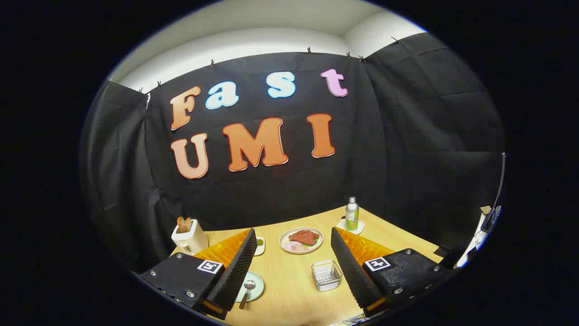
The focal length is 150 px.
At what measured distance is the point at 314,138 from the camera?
896mm

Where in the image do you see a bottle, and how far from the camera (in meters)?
[352, 214], 0.606 meters

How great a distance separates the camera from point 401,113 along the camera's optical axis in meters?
0.81

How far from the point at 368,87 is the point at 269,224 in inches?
54.46

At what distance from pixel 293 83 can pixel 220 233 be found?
3.829ft

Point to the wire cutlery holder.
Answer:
(326, 274)

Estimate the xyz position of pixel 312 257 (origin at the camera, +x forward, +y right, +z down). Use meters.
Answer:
(0.490, 0.076, 0.404)

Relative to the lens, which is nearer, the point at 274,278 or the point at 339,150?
the point at 274,278

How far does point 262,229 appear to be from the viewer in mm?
793

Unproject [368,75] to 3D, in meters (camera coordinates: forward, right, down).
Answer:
(0.937, 0.669, -0.950)

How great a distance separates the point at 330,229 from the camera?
2.272ft

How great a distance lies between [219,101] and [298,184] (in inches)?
31.25

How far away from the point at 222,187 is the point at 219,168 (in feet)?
0.45

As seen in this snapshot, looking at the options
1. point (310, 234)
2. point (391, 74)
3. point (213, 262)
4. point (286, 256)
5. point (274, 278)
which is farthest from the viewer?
point (391, 74)

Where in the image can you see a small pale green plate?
(256, 289)

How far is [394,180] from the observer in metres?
0.97

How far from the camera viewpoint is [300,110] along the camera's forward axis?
33.75 inches

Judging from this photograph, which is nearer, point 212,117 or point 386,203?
point 212,117

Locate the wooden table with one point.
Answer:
(289, 289)

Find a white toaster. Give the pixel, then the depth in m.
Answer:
(189,236), 0.438 m

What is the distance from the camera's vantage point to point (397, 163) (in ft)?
3.04

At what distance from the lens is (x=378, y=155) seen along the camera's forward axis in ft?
3.27
